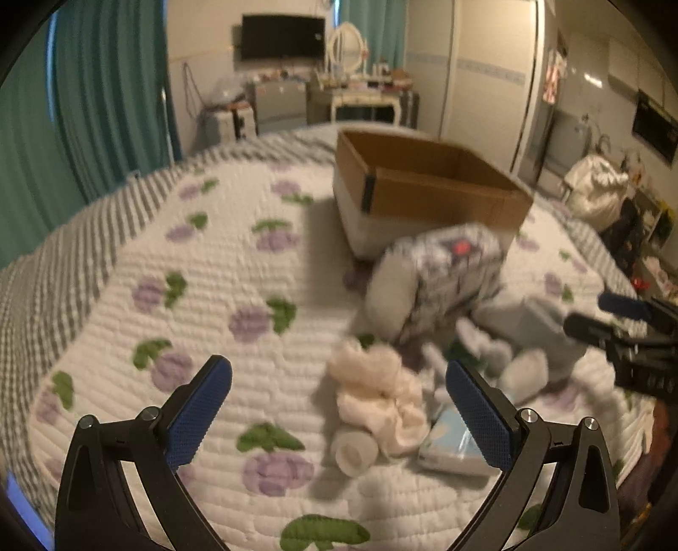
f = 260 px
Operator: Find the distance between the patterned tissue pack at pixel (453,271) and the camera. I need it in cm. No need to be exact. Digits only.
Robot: 17
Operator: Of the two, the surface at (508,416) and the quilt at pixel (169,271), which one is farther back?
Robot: quilt at pixel (169,271)
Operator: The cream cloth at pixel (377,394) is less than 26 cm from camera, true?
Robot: Yep.
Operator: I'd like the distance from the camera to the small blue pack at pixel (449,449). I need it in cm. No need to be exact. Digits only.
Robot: 12
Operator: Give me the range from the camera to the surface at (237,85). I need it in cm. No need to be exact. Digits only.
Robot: 132
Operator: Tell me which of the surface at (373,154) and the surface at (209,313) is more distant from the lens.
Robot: surface at (373,154)
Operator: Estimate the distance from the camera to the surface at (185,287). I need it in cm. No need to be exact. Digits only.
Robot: 25
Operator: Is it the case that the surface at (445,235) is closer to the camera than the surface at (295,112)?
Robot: Yep.
